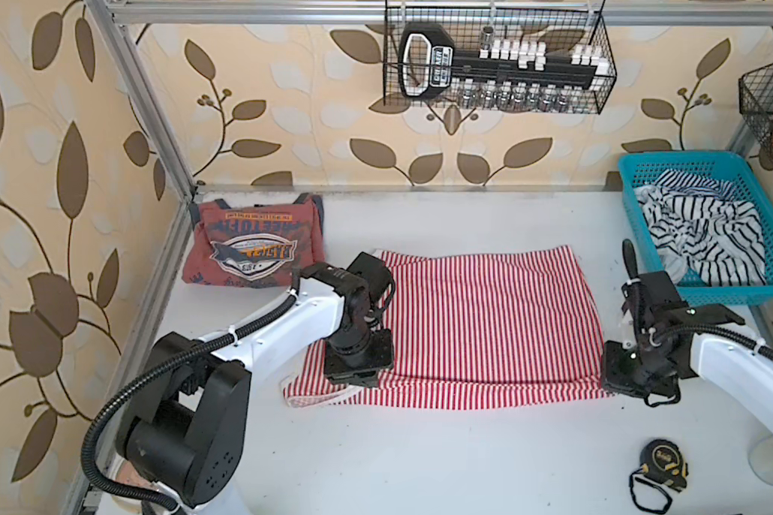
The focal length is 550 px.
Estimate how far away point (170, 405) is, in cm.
50.8
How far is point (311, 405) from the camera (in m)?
0.913
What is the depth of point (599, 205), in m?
1.216
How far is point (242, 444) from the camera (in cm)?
51.5
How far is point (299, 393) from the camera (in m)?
0.918
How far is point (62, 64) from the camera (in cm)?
83.9
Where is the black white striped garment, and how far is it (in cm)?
(699, 226), 109.0 cm
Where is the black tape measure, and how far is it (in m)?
(662, 460), 0.830 m
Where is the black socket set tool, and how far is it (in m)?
(508, 73), 0.847 m
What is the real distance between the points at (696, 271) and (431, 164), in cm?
57.5
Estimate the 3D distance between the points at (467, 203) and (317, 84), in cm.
40.9
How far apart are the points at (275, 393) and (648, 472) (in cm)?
60.0
